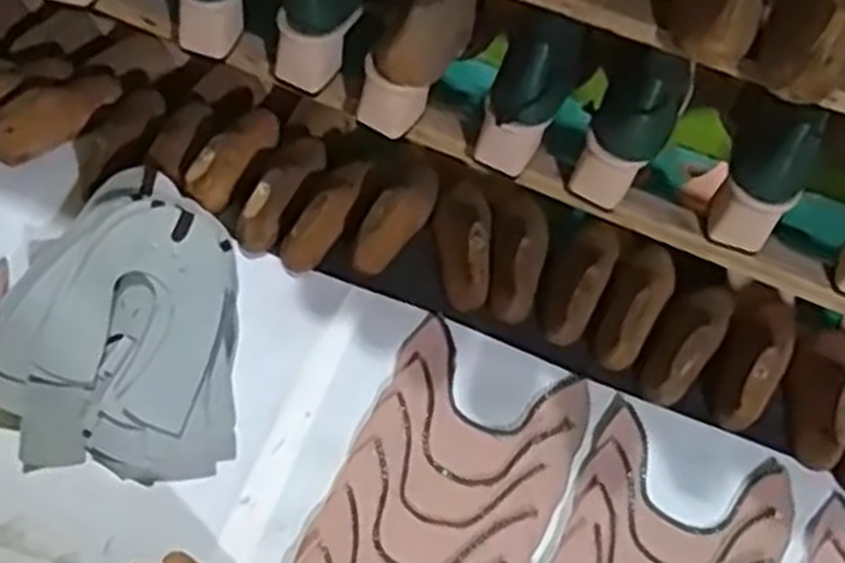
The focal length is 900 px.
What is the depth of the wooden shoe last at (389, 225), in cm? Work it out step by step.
Opposite edges: (421, 159), (370, 277)
True size ≈ 11.9 cm
Size in pixels = √((421 - 370)² + (277 - 159)²) = 129 px
Distance = focal length · true size / size in pixels = 900 · 11.9 / 129 = 83.0 cm
